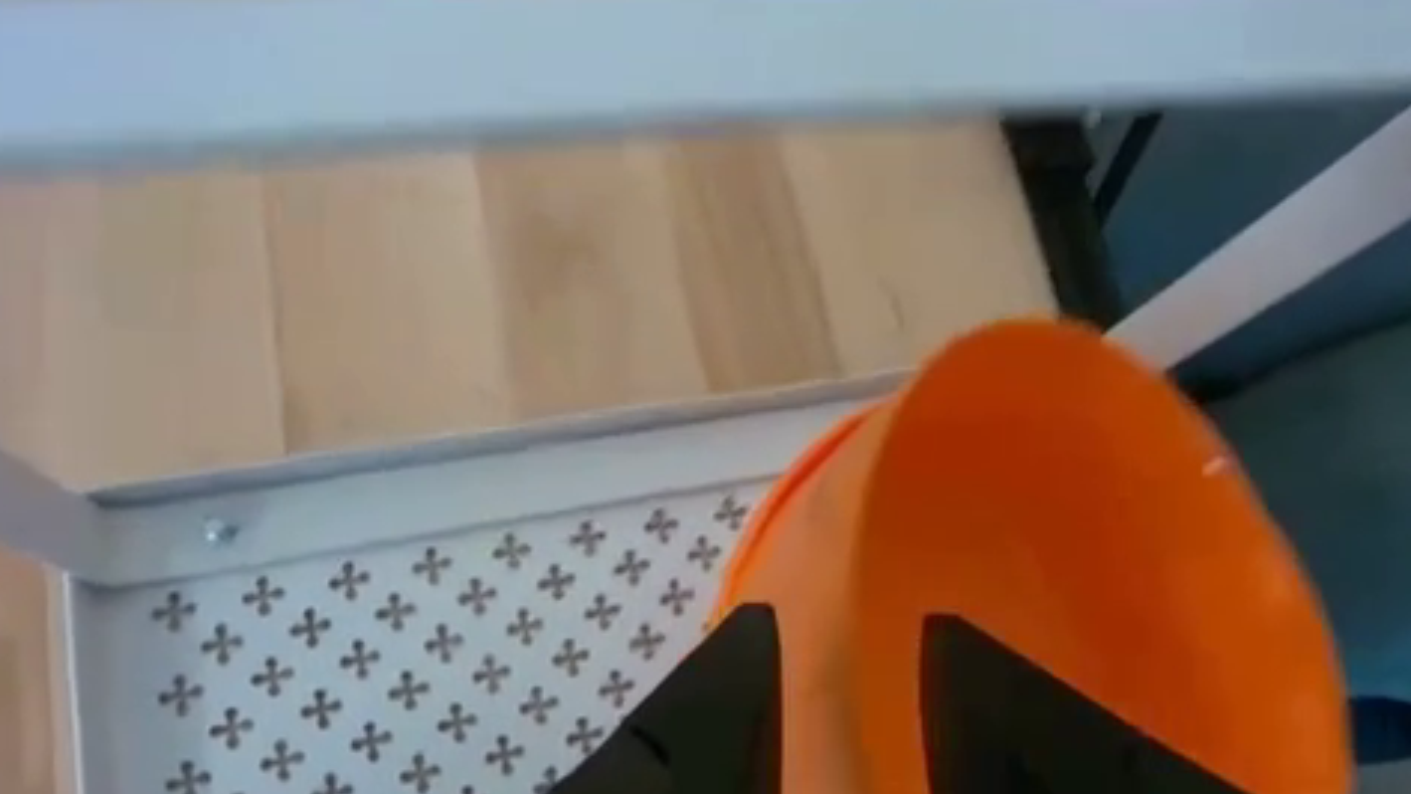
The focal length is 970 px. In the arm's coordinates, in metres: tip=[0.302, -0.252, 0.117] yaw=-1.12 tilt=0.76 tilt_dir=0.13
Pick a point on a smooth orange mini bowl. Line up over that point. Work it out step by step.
Smooth orange mini bowl: pixel (1066, 610)
Where the gripper would land: (685, 743)
Gap right in the picture ≈ 0.064 m
Gap up in the picture ≈ 0.022 m
Picture right, in the arm's axes = (cos(yaw), sin(yaw)) = (cos(-1.12), sin(-1.12)) = (0.436, -0.900)
Picture up, in the arm's axes = (-sin(yaw), cos(yaw)) = (0.900, 0.436)
Move = gap right × picture right + gap up × picture up = 0.064 × (0.436, -0.900) + 0.022 × (0.900, 0.436) = (0.048, -0.048) m
Goal = tip + move = (0.302, -0.252) + (0.048, -0.048) = (0.350, -0.300) m
Distance to move = √(0.048² + (-0.048)²) = 0.068 m
Lined up to begin with (within 0.02 m)? 0.068 ≥ 0.02, so no
